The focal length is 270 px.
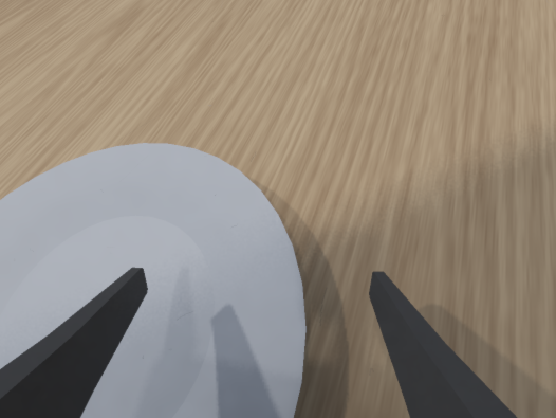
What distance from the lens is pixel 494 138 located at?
17.4cm

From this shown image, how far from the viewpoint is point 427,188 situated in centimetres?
16.3

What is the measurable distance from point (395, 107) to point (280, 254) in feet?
0.463

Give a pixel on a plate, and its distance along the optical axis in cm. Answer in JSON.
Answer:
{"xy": [191, 320], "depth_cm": 14.0}

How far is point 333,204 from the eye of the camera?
0.544ft

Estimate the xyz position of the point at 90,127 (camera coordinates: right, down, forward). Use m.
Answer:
(-0.159, -0.069, 0.226)

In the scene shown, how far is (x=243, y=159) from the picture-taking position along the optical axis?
19.0 cm

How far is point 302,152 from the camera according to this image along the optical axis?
187 mm

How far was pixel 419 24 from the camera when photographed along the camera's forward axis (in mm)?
238

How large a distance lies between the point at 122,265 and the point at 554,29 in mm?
361

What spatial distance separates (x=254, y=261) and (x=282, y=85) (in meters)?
0.154

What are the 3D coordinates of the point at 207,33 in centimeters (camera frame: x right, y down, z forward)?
(-7.3, -18.1, 27.3)

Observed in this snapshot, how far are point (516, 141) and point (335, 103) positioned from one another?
117mm

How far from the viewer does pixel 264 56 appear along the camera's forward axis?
24.3 centimetres

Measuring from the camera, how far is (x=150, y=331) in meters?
0.140
